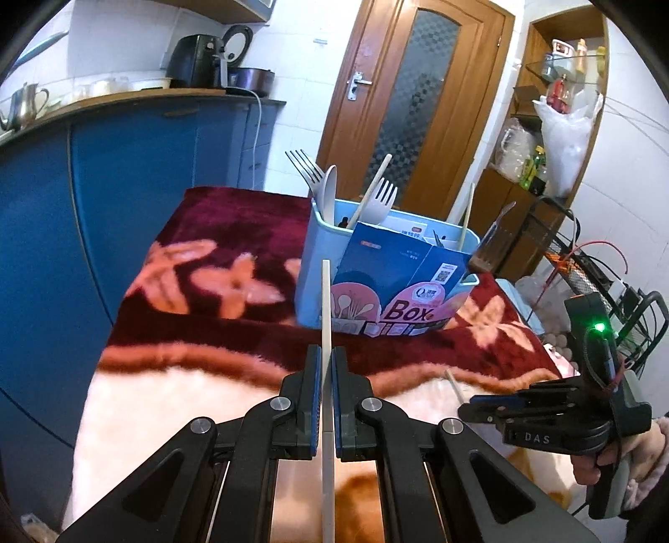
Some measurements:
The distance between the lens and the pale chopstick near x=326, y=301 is 14.4 centimetres.
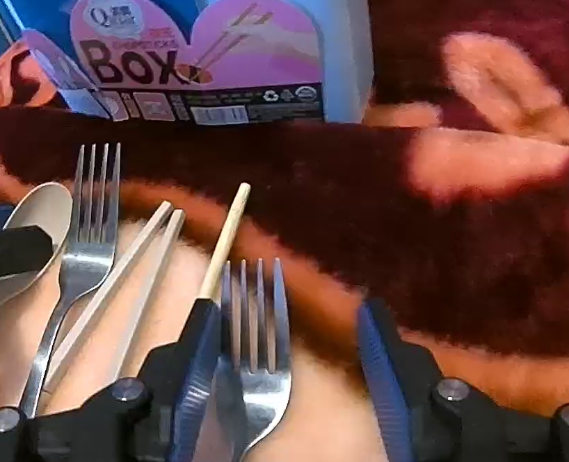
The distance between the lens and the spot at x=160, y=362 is 8.9 centimetres.
